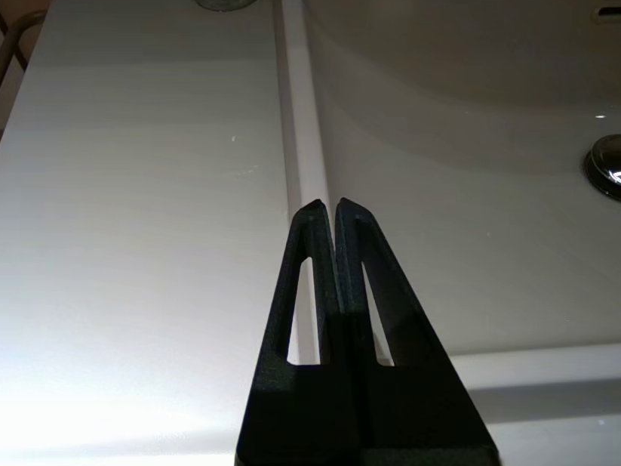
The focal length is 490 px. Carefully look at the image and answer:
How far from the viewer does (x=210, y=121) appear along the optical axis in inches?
15.22

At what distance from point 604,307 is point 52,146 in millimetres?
427

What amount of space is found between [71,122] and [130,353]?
205mm

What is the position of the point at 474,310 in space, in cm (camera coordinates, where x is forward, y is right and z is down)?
(35.3, 11.6, 5.5)

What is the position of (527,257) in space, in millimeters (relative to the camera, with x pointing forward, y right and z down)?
(386, 168, 19)

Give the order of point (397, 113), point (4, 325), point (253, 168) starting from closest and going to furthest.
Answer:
point (4, 325)
point (253, 168)
point (397, 113)

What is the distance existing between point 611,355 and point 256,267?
0.647 feet

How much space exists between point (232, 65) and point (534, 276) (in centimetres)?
30.3

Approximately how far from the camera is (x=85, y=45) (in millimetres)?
432

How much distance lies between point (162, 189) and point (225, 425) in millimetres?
172

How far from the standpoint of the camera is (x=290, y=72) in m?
0.339

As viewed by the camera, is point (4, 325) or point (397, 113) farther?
point (397, 113)

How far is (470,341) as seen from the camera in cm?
33.8

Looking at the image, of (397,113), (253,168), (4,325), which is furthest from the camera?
(397,113)

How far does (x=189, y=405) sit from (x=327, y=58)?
300 millimetres

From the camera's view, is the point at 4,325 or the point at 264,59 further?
the point at 264,59

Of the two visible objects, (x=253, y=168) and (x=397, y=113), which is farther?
(x=397, y=113)

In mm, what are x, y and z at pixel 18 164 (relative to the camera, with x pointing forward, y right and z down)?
(348, -215, -51)

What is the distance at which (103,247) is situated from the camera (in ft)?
1.027

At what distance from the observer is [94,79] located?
40.6 centimetres

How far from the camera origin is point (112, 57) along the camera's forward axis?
42.6 centimetres

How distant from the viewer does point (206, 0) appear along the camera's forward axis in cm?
46.5

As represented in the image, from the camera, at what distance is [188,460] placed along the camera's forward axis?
0.787ft
